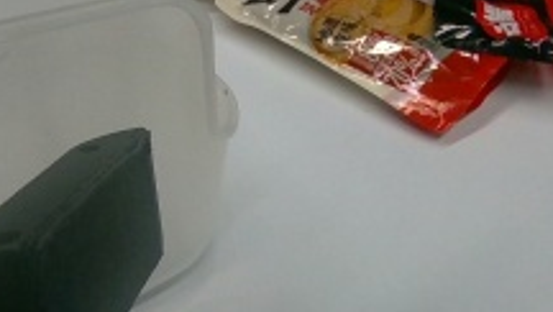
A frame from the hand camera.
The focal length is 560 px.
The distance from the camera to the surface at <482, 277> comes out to 17.0 cm.
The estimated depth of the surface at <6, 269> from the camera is 6.7 cm.
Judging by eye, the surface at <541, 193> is 20.0 cm from the camera.
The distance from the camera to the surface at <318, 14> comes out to 25.7 cm.
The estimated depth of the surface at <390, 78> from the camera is 23.2 cm.
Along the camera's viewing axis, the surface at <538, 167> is 21.1 cm out.
